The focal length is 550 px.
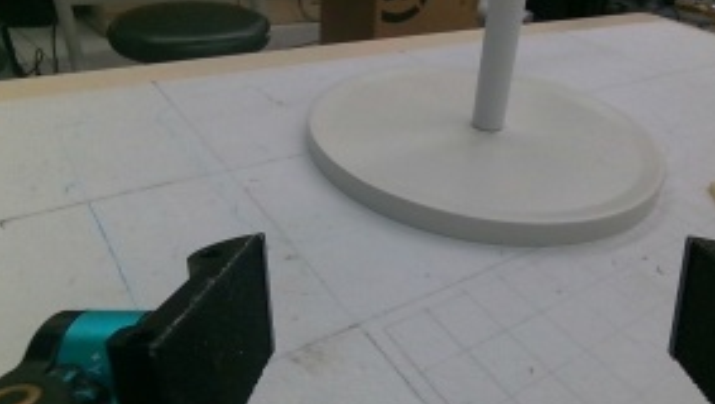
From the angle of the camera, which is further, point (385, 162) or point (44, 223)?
point (385, 162)

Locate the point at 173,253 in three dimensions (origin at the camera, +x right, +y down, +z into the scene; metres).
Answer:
(-0.074, 0.021, 0.231)

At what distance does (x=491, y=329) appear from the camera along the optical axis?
0.199 meters

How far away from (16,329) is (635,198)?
0.882 ft

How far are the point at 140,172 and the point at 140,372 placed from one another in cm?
23.3

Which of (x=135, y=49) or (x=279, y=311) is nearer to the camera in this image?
(x=279, y=311)

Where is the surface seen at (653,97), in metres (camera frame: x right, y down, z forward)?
(0.234, -0.084, 0.416)

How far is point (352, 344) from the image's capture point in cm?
19.1

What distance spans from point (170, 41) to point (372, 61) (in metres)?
0.773

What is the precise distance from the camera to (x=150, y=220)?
0.819 feet

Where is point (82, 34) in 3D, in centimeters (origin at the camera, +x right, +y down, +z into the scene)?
(-109.5, -67.1, 238.9)

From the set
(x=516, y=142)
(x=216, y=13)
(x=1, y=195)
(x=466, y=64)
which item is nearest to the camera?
(x=1, y=195)

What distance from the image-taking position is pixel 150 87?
0.373 meters

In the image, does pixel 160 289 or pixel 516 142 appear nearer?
pixel 160 289

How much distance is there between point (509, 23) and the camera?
0.289 m

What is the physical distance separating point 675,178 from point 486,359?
20.0 cm

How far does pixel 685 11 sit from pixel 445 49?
4.002 m

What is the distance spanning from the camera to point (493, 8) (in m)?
0.290

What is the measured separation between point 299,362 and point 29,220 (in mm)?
140

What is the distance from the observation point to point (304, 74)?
40.8 centimetres

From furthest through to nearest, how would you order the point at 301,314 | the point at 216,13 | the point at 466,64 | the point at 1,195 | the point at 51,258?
the point at 216,13
the point at 466,64
the point at 1,195
the point at 51,258
the point at 301,314

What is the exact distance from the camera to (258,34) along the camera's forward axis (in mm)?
1194

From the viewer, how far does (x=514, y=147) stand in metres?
0.305
